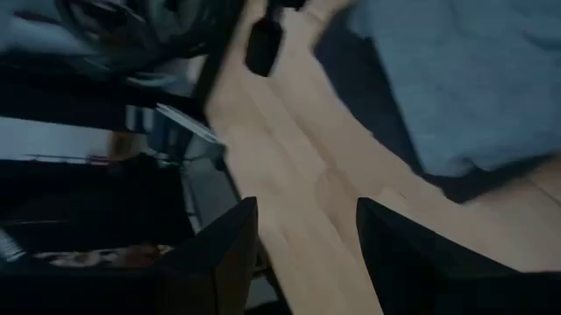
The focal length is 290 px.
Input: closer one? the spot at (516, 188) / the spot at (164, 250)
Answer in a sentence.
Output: Looking at the spot at (516, 188) and the spot at (164, 250), the camera sits closer to the spot at (516, 188).
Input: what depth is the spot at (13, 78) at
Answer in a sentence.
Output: From the lens, the spot at (13, 78) is about 49.5 cm away.
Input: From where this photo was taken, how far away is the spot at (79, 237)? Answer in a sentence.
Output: The spot at (79, 237) has a depth from the camera of 204.7 cm.
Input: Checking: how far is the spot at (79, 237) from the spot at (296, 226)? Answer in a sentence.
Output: The Euclidean distance from the spot at (79, 237) to the spot at (296, 226) measures 225.9 cm.
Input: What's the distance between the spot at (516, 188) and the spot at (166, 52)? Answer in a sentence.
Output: The straight-line distance between the spot at (516, 188) and the spot at (166, 52) is 62.6 cm.
